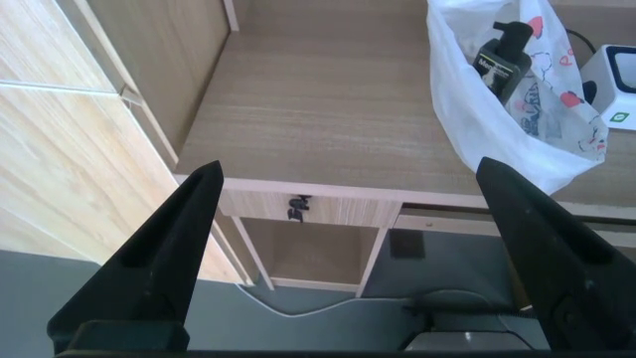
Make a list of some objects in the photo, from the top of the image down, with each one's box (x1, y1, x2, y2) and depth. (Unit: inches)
- white plastic bag: [427, 0, 608, 194], 18.9 in
- wooden cabinet: [0, 0, 257, 284], 15.2 in
- black pump bottle: [473, 22, 533, 104], 16.9 in

